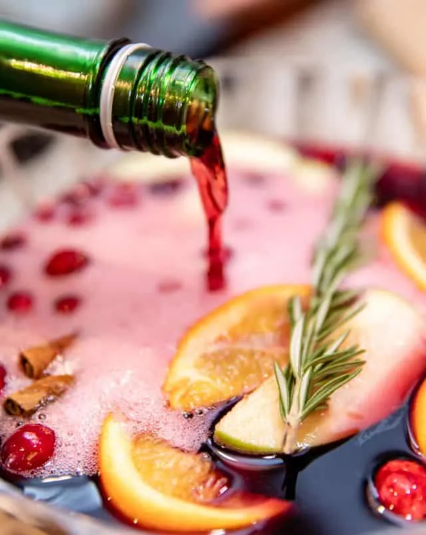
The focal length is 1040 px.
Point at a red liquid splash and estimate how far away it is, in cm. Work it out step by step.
Pixel: (213, 207)
Edge pixels: (215, 134), (216, 291)
Apparent size = sqrt((216 - 215)**2 + (291 - 134)**2) = 157 px
True size ~ 4.9 cm
Distance from the camera = focal length * true size / apparent size = 1040 * 4.9 / 157 = 32.5 cm
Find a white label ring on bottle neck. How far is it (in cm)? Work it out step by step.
Pixel: (111, 90)
Edge pixels: (110, 148), (126, 45)
Apparent size = sqrt((126 - 110)**2 + (148 - 45)**2) = 104 px
True size ~ 2.8 cm
Distance from the camera = focal length * true size / apparent size = 1040 * 2.8 / 104 = 28.0 cm
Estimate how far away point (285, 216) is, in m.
0.39
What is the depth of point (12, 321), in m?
0.34
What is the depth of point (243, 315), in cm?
32.1
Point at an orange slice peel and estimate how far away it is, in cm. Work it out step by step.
Pixel: (171, 486)
Edge pixels: (99, 457), (283, 513)
Apparent size = sqrt((283 - 99)**2 + (513 - 457)**2) = 192 px
True size ~ 5.1 cm
Distance from the camera = focal length * true size / apparent size = 1040 * 5.1 / 192 = 27.6 cm
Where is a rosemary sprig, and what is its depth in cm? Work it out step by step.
Pixel: (326, 311)
Edge pixels: (292, 451), (360, 162)
Apparent size = sqrt((360 - 292)**2 + (451 - 162)**2) = 297 px
True size ~ 8.9 cm
Distance from the camera = focal length * true size / apparent size = 1040 * 8.9 / 297 = 31.2 cm
